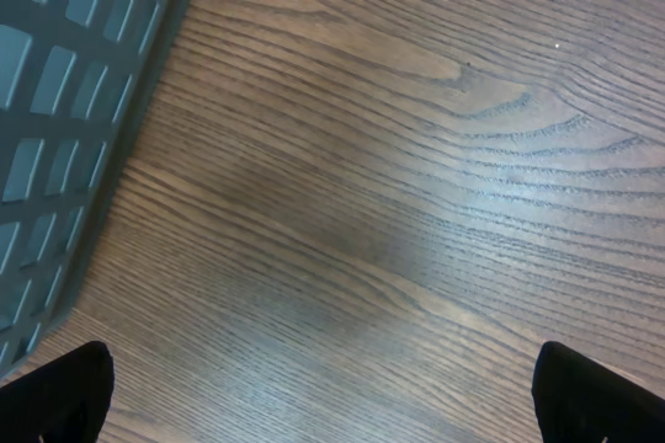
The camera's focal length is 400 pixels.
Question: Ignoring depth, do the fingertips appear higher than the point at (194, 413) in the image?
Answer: Yes.

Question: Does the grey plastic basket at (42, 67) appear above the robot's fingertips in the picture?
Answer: Yes.

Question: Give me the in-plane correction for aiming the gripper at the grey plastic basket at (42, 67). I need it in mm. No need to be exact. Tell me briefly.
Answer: Adjust 99 mm left and 60 mm up.

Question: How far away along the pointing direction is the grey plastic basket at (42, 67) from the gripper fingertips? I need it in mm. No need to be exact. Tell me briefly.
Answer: It's 83 mm.

